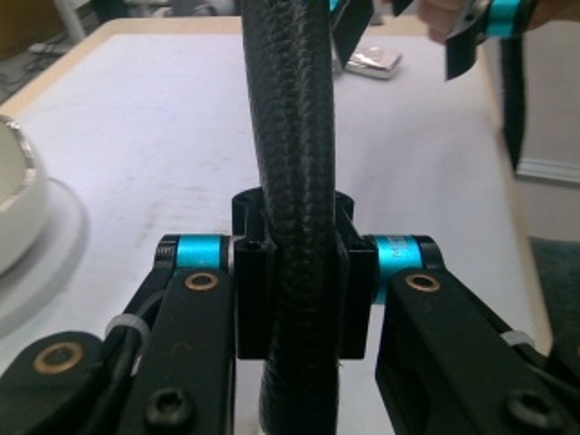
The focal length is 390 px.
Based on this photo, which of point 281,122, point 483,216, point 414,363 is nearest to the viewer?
point 414,363

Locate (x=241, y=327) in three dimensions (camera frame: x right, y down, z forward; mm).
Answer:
(-11, 24, 87)

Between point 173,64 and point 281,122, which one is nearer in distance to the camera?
point 281,122

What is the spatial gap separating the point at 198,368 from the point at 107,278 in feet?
0.804

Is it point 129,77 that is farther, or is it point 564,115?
point 564,115

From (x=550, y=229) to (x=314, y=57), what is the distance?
110.4 cm

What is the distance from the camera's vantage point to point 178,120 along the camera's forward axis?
0.401 metres

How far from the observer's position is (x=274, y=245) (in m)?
0.087

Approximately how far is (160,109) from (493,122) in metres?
0.330

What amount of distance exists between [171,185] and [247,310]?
268 millimetres

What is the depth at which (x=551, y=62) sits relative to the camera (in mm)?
1501

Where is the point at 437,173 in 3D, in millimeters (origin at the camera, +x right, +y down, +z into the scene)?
(118, -36, 329)

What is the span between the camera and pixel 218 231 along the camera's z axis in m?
0.294

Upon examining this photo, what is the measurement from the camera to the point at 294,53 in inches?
3.35

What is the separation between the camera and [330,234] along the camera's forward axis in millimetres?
88

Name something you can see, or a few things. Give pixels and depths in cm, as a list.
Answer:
- wallet (292, 136): 8.6 cm

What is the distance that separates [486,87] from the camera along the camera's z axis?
0.413 m

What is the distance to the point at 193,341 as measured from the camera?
0.193 ft
